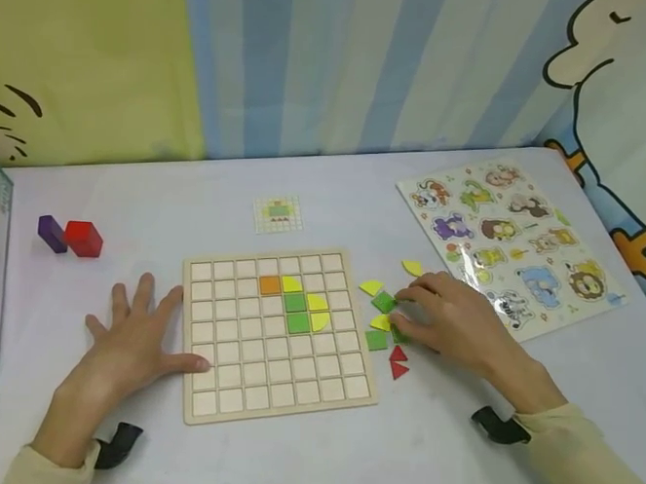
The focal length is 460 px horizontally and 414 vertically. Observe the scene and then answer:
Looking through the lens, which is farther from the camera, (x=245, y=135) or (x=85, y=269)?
(x=245, y=135)

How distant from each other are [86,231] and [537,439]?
55.9 centimetres

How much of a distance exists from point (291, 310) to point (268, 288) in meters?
0.043

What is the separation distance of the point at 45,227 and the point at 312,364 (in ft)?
1.216

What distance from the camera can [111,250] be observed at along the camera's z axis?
59.3 cm

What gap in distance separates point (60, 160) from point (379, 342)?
1.774 feet

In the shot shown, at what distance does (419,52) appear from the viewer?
23.63 inches

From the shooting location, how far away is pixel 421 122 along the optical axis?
2.337 feet

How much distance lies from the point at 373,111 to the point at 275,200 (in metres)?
0.209

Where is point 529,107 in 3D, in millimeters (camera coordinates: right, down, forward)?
(323, -236, 728)

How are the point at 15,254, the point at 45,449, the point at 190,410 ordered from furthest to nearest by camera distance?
1. the point at 15,254
2. the point at 190,410
3. the point at 45,449

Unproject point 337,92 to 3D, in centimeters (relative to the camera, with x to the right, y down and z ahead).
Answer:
(1.9, -23.3, 62.7)

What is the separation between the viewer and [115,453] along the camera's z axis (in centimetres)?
43.6

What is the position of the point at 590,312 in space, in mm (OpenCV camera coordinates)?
(360, 104, 656)

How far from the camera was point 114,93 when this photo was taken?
569mm

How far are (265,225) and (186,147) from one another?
0.187 m

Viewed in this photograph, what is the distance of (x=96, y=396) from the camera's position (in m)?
0.397

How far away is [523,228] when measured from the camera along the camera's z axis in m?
0.714

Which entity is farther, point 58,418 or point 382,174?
point 382,174

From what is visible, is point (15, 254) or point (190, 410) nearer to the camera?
point (190, 410)

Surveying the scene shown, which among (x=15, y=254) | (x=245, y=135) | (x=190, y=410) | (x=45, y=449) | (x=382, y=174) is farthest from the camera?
(x=382, y=174)

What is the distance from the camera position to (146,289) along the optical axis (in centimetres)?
54.5

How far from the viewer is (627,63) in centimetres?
66.7
